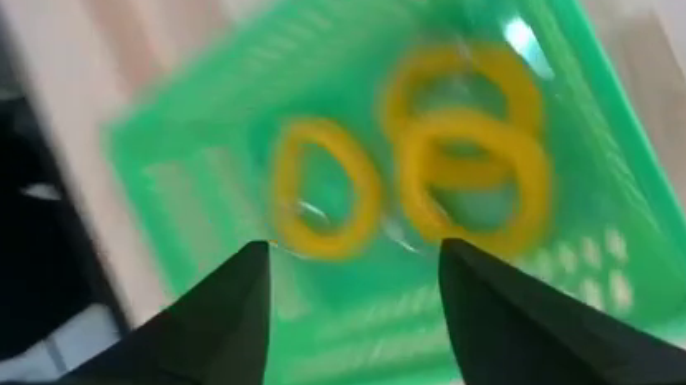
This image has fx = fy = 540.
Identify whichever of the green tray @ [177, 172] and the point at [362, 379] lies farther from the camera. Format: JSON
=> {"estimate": "green tray @ [177, 172]"}
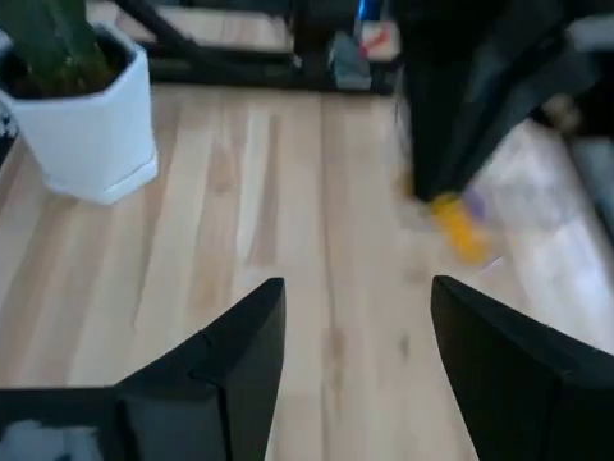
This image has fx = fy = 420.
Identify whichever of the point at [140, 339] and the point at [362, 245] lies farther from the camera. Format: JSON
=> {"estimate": "point at [362, 245]"}
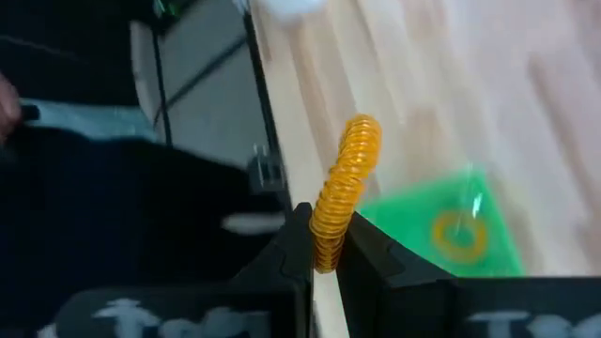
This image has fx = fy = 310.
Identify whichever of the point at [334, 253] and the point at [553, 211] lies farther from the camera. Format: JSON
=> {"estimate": "point at [553, 211]"}
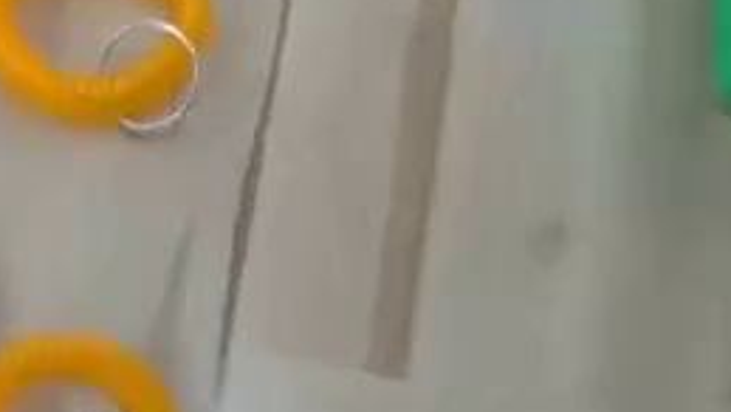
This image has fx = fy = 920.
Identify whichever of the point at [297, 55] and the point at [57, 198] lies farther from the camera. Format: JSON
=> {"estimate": "point at [297, 55]"}
